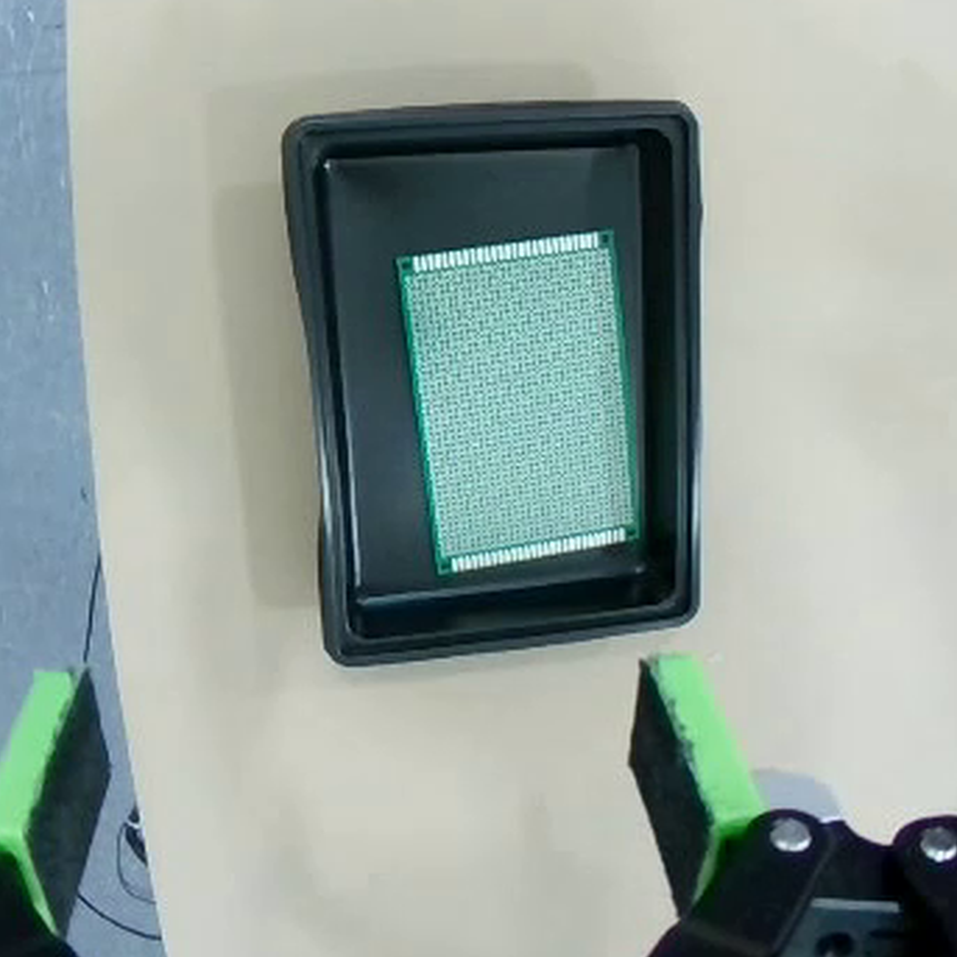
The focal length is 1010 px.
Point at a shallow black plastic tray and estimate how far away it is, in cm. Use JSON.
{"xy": [383, 185], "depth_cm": 34.2}
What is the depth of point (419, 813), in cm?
39.2
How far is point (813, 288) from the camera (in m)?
0.370
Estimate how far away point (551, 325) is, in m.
0.357
